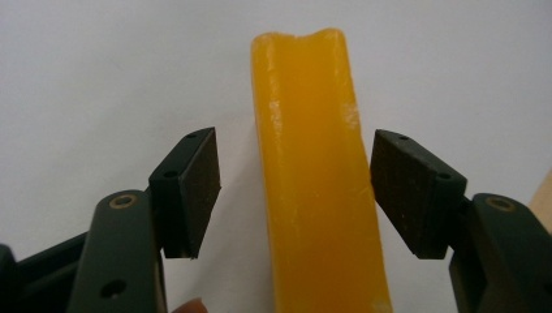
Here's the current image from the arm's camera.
Question: Work out how far the spot at pixel (134, 238) is from the camera's viewpoint. Measure in mm.
Answer: 61

Question: What is the depth value of the spot at pixel (465, 14), in mm?
Answer: 170

Question: What's the depth of the spot at pixel (466, 14) in this frame, in mm?
Answer: 170

Question: What distance separates the spot at pixel (492, 124) from the camera, in mm?
Answer: 157

